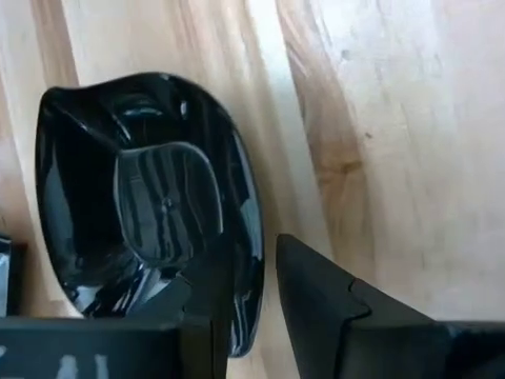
Question: If I'm looking through this camera, how far away is the wavy-edged dish at pixel column 153, row 210? No need to be exact. Reply in plain English.
Answer: I'd say 13cm.

Question: nearer the camera? the point at column 380, row 305 or the point at column 74, row 73
Reply in plain English.
Answer: The point at column 380, row 305 is in front.

Question: Quick one: depth of the point at column 235, row 58? No need to be exact. Reply in plain English.
Answer: Around 12cm.

Question: What's the difference between how far the point at column 77, row 203 is and how far the point at column 383, row 301 is from the camera? No need to be exact. Reply in plain English.
Answer: Roughly 6cm farther from the camera.

Question: How far would I have to move to get from the point at column 383, row 301 to the wavy-edged dish at pixel column 153, row 210 in a straight line? No need to be exact. Reply in plain English.
Answer: 9cm

Question: How far back is the point at column 413, row 169 relative to the point at column 209, row 275, as seen by the camera? No need to be exact. Reply in plain English.
Answer: The gap is 4cm.

